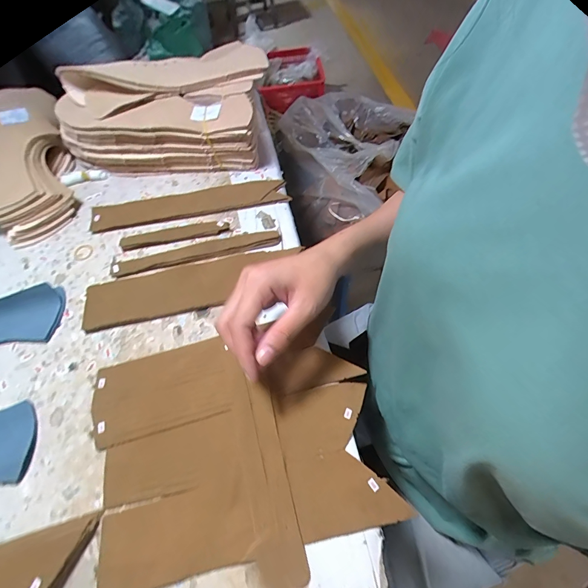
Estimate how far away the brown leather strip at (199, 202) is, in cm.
44.8
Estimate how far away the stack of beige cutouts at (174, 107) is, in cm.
47.9
